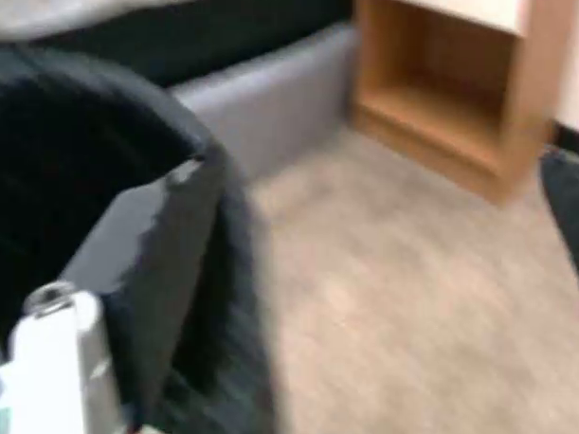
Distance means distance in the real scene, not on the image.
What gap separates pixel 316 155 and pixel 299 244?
0.848ft

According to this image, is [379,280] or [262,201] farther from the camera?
[262,201]

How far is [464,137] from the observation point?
954mm

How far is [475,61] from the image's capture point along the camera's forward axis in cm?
111.6

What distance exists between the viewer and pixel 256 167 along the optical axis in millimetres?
960

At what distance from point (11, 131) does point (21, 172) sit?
2.2 centimetres

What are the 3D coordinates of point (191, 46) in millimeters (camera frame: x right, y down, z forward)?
(-169, -225, 824)

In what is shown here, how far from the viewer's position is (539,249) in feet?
2.62

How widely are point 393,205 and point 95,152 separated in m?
0.66

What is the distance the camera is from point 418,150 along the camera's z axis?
1011 mm

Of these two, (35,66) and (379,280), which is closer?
(35,66)

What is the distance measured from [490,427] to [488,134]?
0.55 m

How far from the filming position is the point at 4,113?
12.31 inches

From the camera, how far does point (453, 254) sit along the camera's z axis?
798mm

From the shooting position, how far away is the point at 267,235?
0.85 m

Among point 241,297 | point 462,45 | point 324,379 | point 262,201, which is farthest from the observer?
point 462,45

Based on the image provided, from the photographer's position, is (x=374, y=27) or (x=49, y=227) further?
(x=374, y=27)

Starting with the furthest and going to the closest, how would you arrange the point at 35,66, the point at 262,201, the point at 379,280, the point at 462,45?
the point at 462,45 > the point at 262,201 > the point at 379,280 > the point at 35,66

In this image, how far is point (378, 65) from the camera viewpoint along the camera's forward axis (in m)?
1.12

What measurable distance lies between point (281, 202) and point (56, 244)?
0.58 metres

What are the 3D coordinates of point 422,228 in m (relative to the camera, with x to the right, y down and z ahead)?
(0.250, 0.017, 0.847)

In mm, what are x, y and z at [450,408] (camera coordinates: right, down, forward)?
(209, 187, 590)

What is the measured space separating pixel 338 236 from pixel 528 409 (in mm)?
377
